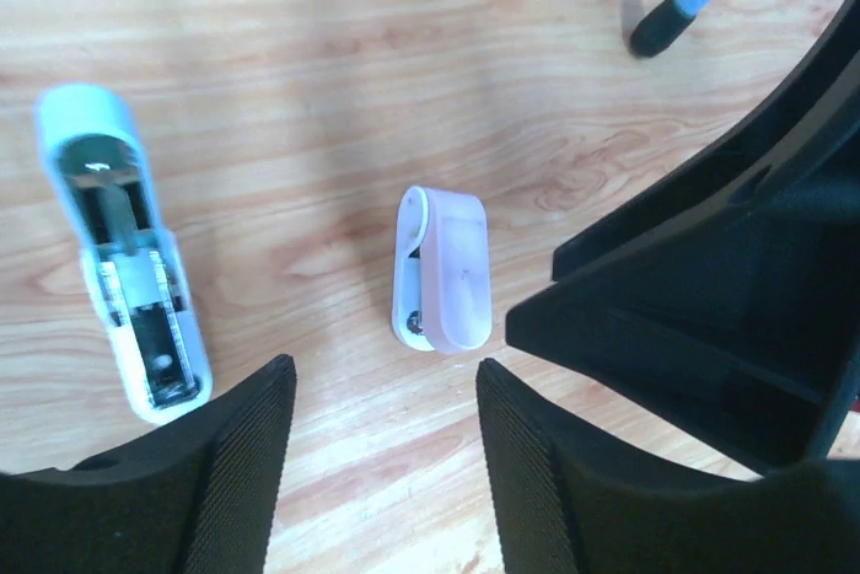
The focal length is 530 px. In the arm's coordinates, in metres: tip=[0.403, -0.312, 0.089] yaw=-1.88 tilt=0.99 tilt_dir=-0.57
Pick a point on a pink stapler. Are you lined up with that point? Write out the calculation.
Pink stapler: at (440, 289)
Spot straight below the gripper: (321, 356)
Error right in the picture ≈ 0.034 m
Error up in the picture ≈ 0.026 m
Picture right, in the arm's axes = (cos(yaw), sin(yaw)) = (cos(-1.88), sin(-1.88)) = (-0.304, -0.953)
Picture up, in the arm's axes = (-sin(yaw), cos(yaw)) = (0.953, -0.304)
Move = error right * picture right + error up * picture up = 0.034 * (-0.304, -0.953) + 0.026 * (0.953, -0.304) = (0.014, -0.040) m
New position = tip + move = (0.403, -0.312) + (0.014, -0.040) = (0.417, -0.352) m
Distance to move = sqrt(0.014^2 + (-0.040)^2) = 0.042 m
Lined up (within 0.02 m)? 0.042 >= 0.02, so no
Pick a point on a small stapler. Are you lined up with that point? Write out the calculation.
Small stapler: at (92, 153)
Spot straight below the gripper: (321, 356)
Error right in the picture ≈ -0.076 m
Error up in the picture ≈ 0.050 m
Picture right, in the arm's axes = (cos(yaw), sin(yaw)) = (cos(-1.88), sin(-1.88)) = (-0.304, -0.953)
Picture up, in the arm's axes = (-sin(yaw), cos(yaw)) = (0.953, -0.304)
Move = error right * picture right + error up * picture up = -0.076 * (-0.304, -0.953) + 0.050 * (0.953, -0.304) = (0.071, 0.057) m
New position = tip + move = (0.403, -0.312) + (0.071, 0.057) = (0.474, -0.255) m
Distance to move = sqrt(0.071^2 + 0.057^2) = 0.091 m
Lined up (within 0.02 m)? 0.091 >= 0.02, so no
